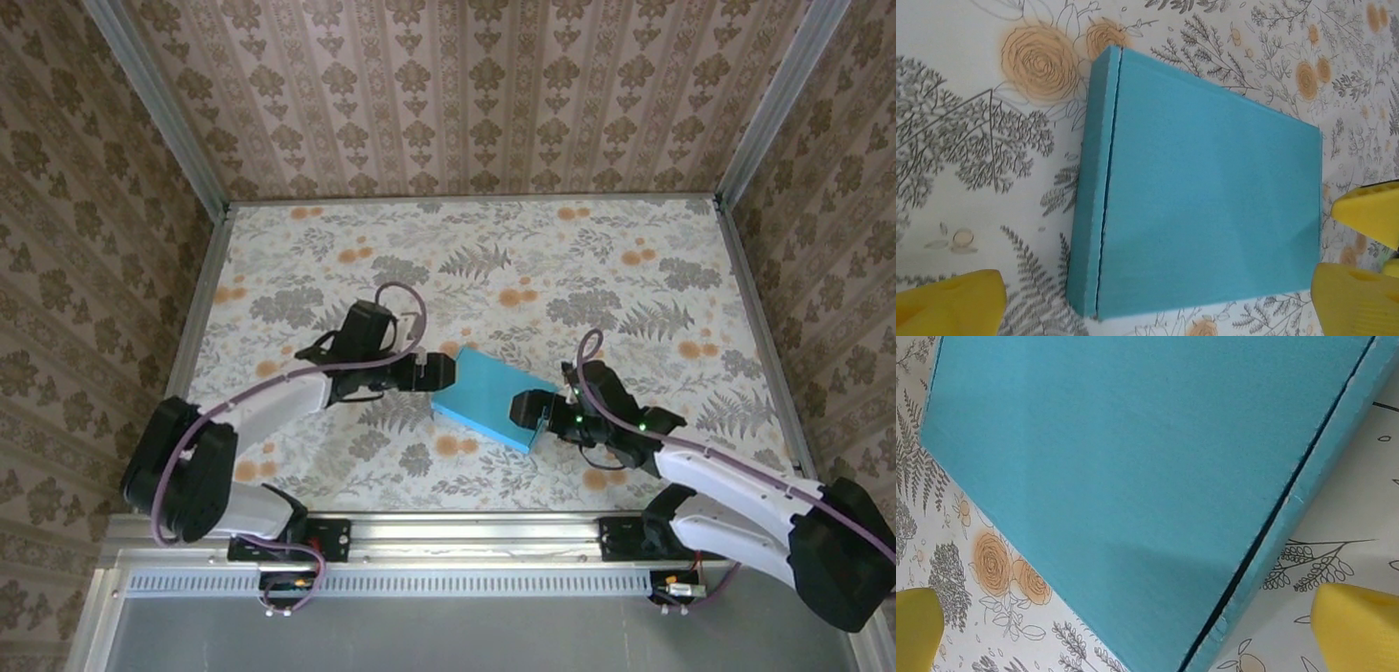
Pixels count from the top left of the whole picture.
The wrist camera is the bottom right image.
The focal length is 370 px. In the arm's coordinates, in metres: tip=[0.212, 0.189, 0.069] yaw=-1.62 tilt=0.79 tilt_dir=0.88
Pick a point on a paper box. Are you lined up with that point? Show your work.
Paper box: at (1140, 451)
Where the gripper would land if it went straight down: (1183, 575)
Offset right in the image ≈ -0.016 m
Offset up in the image ≈ 0.038 m
Image right, in the arm's axes = (cos(yaw), sin(yaw)) = (cos(-1.62), sin(-1.62)) = (-0.049, -0.999)
Image up, in the arm's axes = (-sin(yaw), cos(yaw)) = (0.999, -0.049)
Move = offset right × image right + offset up × image up = -0.016 × (-0.049, -0.999) + 0.038 × (0.999, -0.049) = (0.039, 0.014) m
Target = tip + move = (0.212, 0.189) + (0.039, 0.014) = (0.251, 0.203) m
Length of the move = √(0.039² + 0.014²) = 0.041 m
Lined up (within 0.02 m)? 0.041 ≥ 0.02, so no
